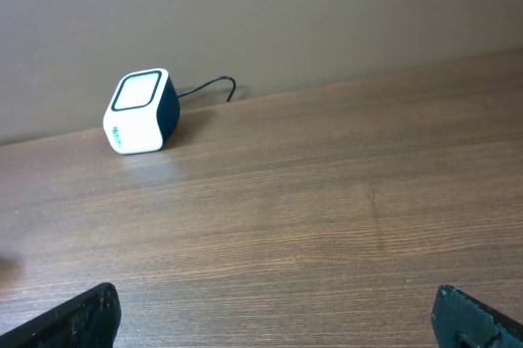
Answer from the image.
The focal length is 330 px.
The off-center distance of the white barcode scanner from the gripper centerline is 196 mm left.
Counting only the direction the gripper points, the white barcode scanner is ahead of the jaw tips by 391 mm.
